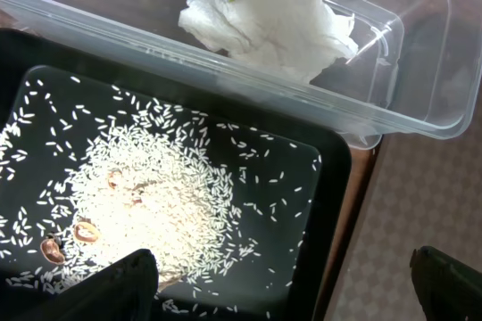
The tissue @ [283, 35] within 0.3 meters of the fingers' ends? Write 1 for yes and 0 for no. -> 1
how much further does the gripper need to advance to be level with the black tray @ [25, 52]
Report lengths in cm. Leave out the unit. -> 14.7
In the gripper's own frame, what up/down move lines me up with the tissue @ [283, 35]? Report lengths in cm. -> up: 6.1
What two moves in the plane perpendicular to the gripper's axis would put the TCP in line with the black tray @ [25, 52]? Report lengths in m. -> left: 0.183; up: 0.052
